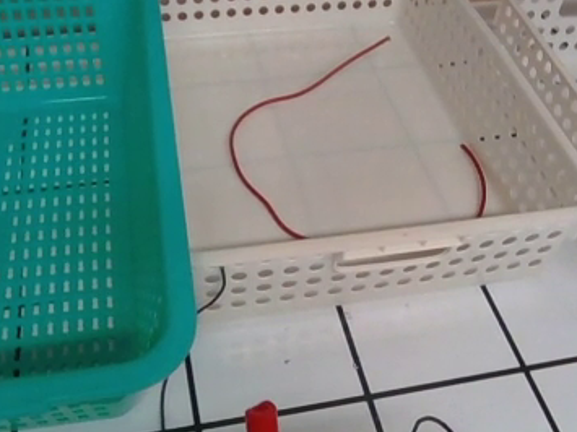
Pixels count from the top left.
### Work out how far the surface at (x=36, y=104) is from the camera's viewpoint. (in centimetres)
51.3 centimetres.

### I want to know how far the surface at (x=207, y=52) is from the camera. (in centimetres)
Somewhere near 57.7 centimetres.

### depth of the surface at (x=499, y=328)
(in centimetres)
40.8 centimetres from the camera.

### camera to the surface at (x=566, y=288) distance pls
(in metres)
0.434 metres or so.

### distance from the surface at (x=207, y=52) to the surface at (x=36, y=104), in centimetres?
Straight line: 15.5 centimetres.

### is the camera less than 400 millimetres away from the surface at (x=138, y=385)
yes

